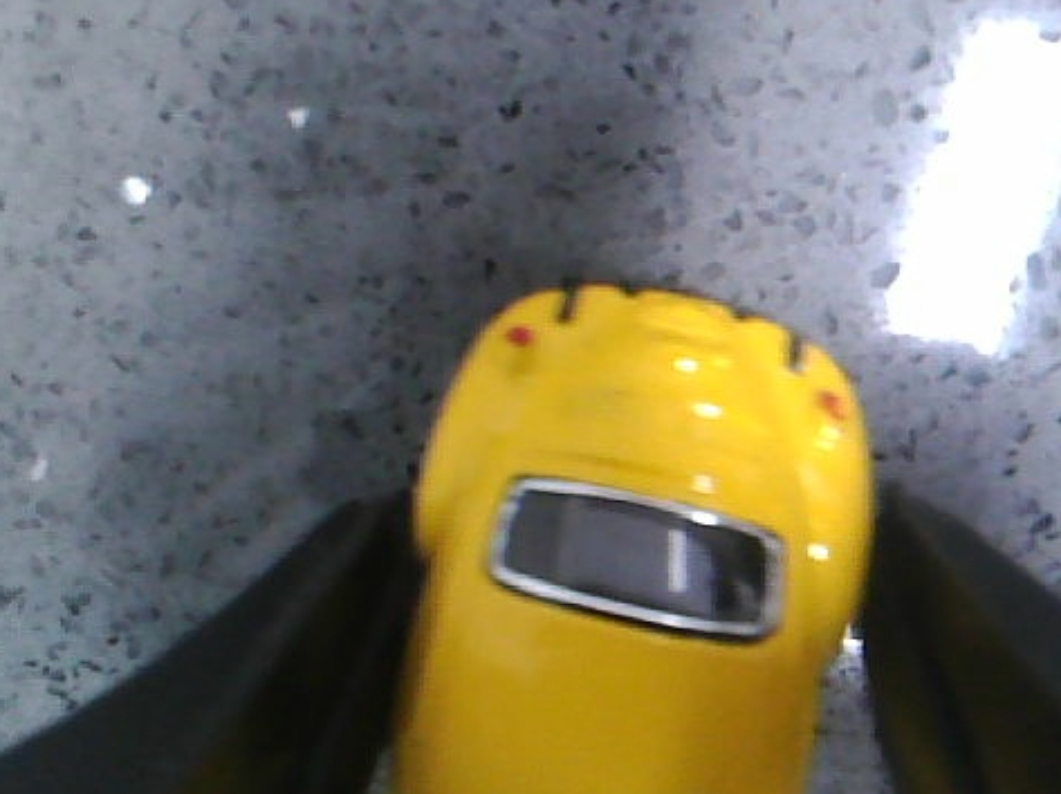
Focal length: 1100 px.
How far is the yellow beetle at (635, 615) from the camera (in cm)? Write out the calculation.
Real size ≈ 3.9 cm
Edge pixels: (427, 587), (838, 644)
Size in the image = √((838 − 427)² + (644 − 587)²) = 415 px
Depth = focal length × real size / size in the image = 1100 × 3.9 / 415 = 10.3 cm
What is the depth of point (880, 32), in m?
0.120
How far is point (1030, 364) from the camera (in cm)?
12.4
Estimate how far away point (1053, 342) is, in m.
0.124
